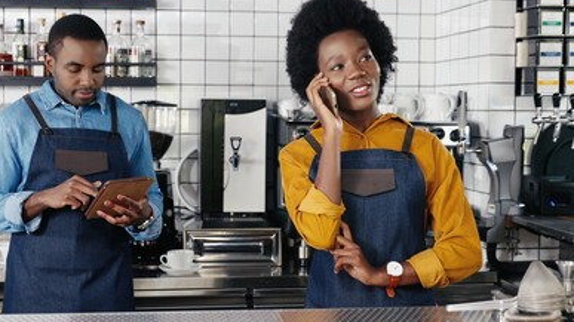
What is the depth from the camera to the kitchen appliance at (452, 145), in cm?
389.1
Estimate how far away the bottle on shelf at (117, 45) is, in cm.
415.6
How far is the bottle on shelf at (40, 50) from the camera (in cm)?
411.7
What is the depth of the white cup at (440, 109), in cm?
414.5
